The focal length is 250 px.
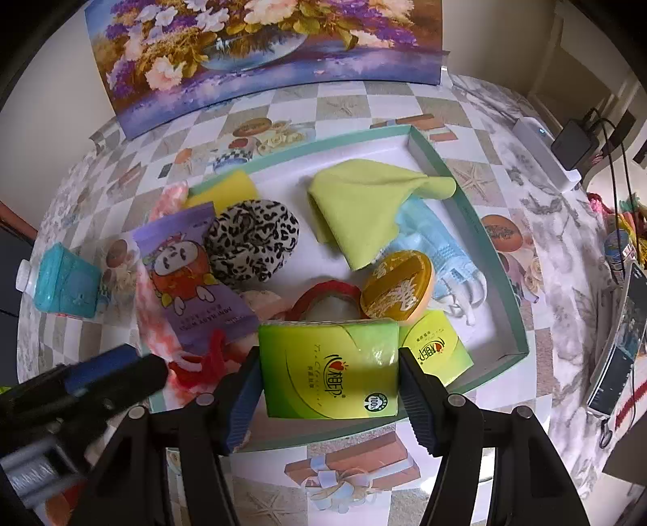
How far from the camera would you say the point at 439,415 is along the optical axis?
0.069m

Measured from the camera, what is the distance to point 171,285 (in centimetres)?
12.9

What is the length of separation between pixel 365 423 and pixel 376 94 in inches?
14.42

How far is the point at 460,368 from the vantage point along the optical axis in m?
0.141

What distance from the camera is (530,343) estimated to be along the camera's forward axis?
6.19 inches

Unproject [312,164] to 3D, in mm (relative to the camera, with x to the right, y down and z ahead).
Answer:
(-15, -118, 223)

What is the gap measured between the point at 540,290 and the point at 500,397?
10.5cm

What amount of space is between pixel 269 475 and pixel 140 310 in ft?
0.553

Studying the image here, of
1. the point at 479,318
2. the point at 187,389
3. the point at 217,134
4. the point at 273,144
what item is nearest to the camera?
the point at 187,389

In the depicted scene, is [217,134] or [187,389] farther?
[217,134]

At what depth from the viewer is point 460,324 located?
0.169m

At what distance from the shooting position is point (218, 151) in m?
0.254

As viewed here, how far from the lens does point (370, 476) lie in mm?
146

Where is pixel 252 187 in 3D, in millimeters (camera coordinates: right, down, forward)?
(-63, -82, 190)

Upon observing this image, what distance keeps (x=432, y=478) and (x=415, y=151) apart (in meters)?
0.295

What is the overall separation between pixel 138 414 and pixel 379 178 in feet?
0.705

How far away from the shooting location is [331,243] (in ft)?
0.650

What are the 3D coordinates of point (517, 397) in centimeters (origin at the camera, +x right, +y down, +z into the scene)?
(15.8, 9.4, 14.7)

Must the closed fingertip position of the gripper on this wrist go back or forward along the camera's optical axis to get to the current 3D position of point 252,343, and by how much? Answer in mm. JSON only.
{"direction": "forward", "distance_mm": 28}

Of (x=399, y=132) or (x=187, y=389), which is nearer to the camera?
(x=187, y=389)

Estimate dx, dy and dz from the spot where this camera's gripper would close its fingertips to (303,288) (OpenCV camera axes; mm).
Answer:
(-20, -33, 61)

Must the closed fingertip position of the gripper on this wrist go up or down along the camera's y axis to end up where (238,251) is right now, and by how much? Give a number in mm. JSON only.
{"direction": "up", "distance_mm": 58}

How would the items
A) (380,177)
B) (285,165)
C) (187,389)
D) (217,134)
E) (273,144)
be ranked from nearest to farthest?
(187,389), (380,177), (285,165), (273,144), (217,134)

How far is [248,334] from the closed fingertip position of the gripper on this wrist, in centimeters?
6.1

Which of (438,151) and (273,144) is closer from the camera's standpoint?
(438,151)

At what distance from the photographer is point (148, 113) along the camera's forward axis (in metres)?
0.284

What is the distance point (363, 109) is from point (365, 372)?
0.963ft
